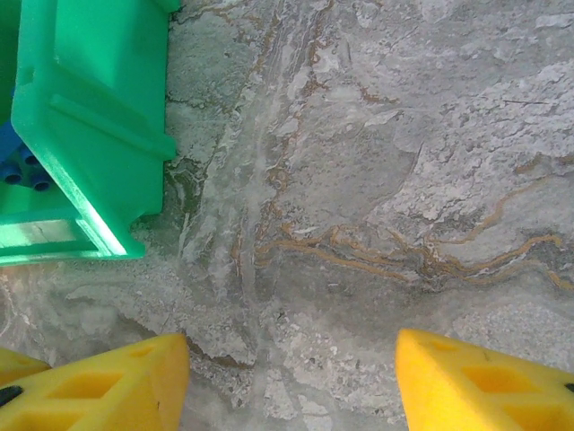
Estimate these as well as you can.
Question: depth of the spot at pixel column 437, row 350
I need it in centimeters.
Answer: 8 cm.

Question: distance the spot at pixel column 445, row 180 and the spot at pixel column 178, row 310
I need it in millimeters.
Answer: 134 mm.

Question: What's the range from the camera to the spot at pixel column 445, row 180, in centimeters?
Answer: 14 cm.

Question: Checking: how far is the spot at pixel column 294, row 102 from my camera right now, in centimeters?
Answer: 17 cm.

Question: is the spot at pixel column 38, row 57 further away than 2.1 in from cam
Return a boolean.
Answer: True

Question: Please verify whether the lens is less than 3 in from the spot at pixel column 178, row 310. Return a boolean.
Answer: False

